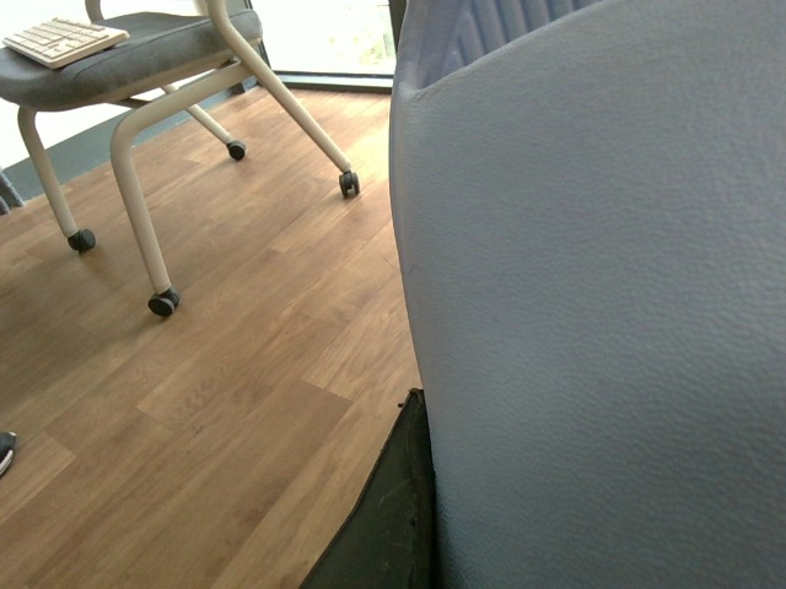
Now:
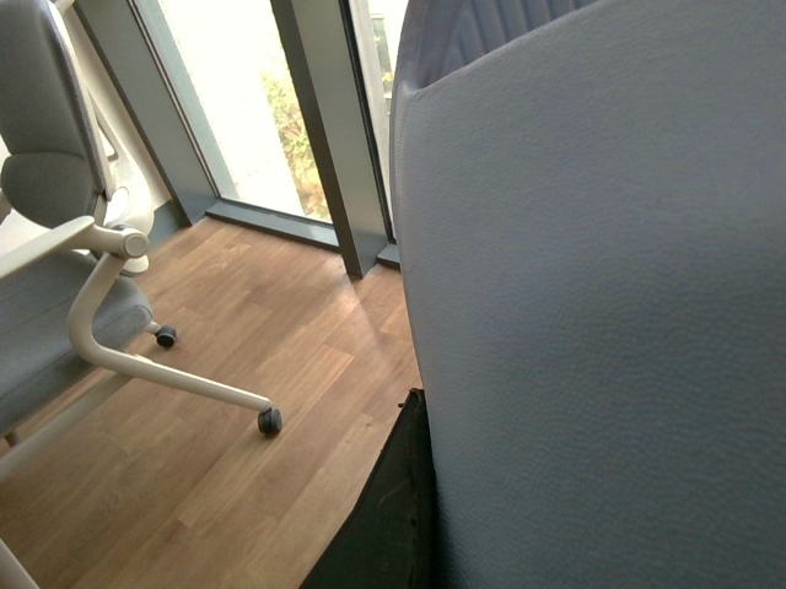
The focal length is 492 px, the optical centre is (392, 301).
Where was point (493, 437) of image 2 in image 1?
moved
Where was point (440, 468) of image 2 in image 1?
on the gripper
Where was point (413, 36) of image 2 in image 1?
moved
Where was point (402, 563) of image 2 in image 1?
on the gripper
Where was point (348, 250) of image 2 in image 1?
hidden
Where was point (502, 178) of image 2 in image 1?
moved
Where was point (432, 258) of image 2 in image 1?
moved
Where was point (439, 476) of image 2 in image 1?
on the gripper
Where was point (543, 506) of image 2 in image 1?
on the gripper
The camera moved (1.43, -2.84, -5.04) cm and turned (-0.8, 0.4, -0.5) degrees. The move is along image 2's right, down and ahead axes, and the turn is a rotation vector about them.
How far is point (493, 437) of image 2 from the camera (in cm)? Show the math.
Same point in image 1: it moved, so can't triangulate
Depth ≈ 6.9 cm
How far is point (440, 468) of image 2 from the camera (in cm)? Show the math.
Same point in image 1: it moves with the camera, so can't triangulate
Depth ≈ 7.3 cm
